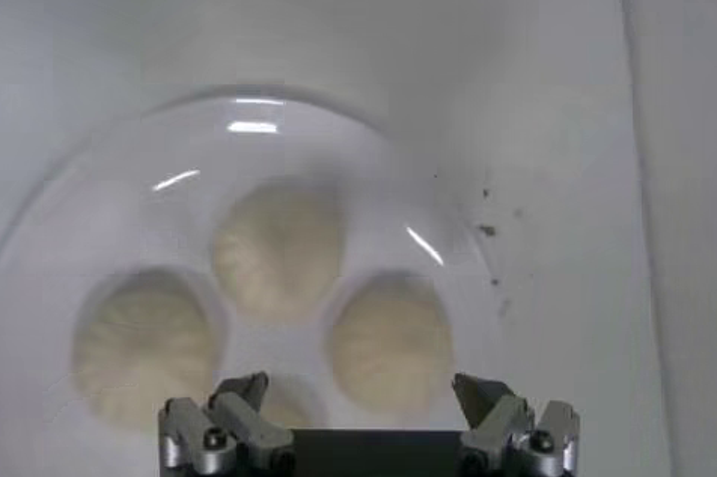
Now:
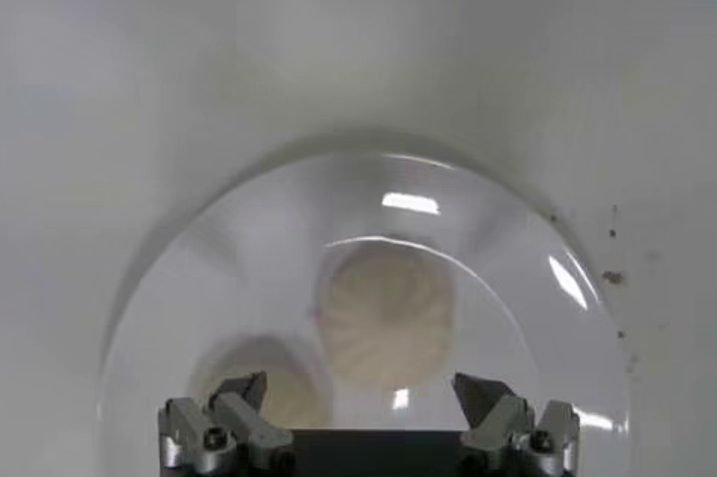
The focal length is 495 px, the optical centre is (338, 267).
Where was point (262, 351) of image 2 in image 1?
[156, 284]
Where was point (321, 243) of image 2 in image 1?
[218, 183]
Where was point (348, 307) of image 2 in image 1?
[243, 246]
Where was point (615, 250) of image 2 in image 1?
[489, 208]
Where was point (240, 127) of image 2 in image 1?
[143, 73]
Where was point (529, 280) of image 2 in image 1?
[411, 225]
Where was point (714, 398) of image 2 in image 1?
[578, 343]
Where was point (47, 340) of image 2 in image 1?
out of view
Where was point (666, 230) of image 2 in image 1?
[534, 193]
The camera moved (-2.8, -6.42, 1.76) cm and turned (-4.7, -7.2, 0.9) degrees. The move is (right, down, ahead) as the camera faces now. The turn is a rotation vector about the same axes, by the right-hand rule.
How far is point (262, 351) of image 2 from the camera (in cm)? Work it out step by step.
Match in image 1: (156, 284)
Lens distortion: small
With the camera's turn undone = (156, 284) rotated by (4.7, 7.2, -0.9) degrees = (224, 246)
Disparity in y = 246 - 351 = -105 px
Pixels from centre = 246 - 267 = -21 px
Depth = (focal length · move down - pixels from centre · move ahead) / disparity = (495 · (-6.42) - (-21) · 1.76) / (-105) = (-3177.9 - (-36.96)) / (-105) = -3140.94 / (-105) = 29.9 cm
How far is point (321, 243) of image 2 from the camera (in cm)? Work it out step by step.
Match in image 1: (218, 183)
Lens distortion: small
With the camera's turn undone = (218, 183) rotated by (4.7, 7.2, -0.9) degrees = (279, 144)
Disparity in y = 144 - 243 = -99 px
Pixels from centre = 144 - 267 = -123 px
Depth = (focal length · move down - pixels from centre · move ahead) / disparity = (495 · (-6.42) - (-123) · 1.76) / (-99) = (-3177.9 - (-216.48)) / (-99) = -2961.42 / (-99) = 29.9 cm
